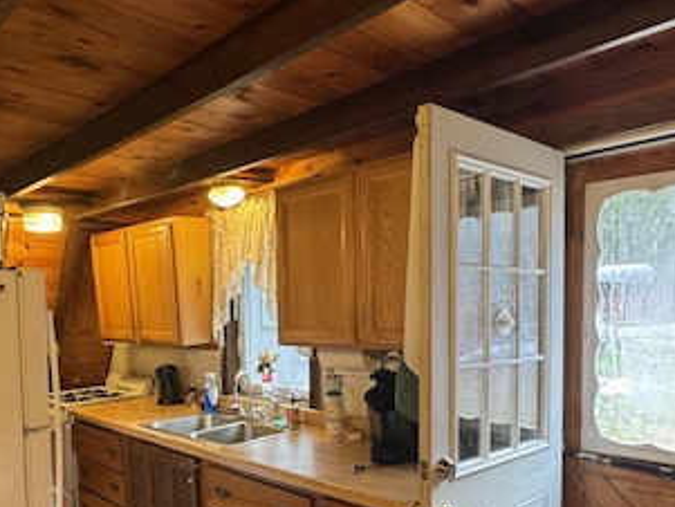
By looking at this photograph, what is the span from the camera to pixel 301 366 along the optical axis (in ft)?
10.7

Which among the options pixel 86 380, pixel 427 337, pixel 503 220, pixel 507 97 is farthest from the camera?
pixel 86 380

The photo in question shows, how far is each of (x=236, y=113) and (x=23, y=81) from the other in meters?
0.78

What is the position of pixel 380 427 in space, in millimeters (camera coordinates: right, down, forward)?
(163, 707, 2232)

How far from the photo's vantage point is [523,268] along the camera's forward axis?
200cm

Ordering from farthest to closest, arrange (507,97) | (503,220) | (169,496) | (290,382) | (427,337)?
(290,382) > (169,496) > (507,97) > (503,220) > (427,337)

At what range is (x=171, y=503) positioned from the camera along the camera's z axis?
2677 mm

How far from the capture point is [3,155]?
2909 mm

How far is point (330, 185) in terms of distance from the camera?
2559mm

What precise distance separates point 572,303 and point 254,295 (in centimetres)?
189

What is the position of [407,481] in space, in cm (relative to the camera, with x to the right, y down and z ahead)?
(24, 82, 198)

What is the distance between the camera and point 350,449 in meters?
2.46

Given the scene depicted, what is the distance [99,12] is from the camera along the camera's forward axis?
1602mm

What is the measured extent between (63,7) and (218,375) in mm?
2416

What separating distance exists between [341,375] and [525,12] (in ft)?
5.69

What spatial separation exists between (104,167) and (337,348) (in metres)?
1.61

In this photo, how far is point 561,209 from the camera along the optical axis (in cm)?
213

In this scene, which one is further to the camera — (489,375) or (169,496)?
(169,496)

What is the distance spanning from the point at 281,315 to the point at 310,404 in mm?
568

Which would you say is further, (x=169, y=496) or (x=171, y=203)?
(x=171, y=203)

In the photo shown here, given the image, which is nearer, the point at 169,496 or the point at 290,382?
the point at 169,496

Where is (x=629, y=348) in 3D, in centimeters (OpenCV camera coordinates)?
(102, 35, 207)

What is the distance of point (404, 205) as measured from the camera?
2.32 m
